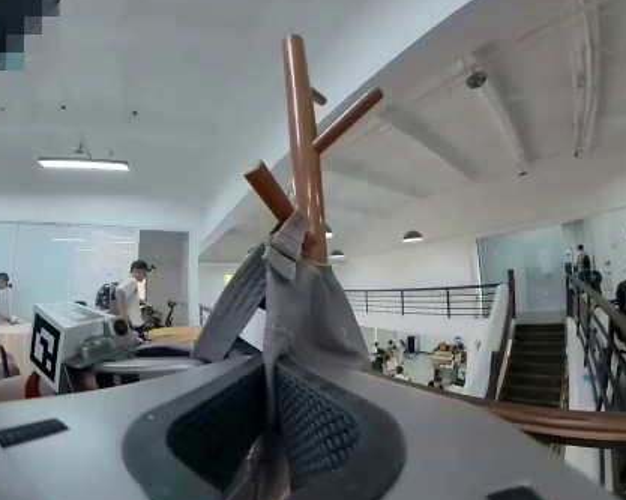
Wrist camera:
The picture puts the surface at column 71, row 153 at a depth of 7 feet.
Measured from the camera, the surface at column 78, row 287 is 7 feet away.
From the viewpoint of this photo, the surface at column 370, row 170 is 13 feet away.
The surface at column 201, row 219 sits 11 feet from the camera.
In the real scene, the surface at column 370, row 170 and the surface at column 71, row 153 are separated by 16 feet, point to point.
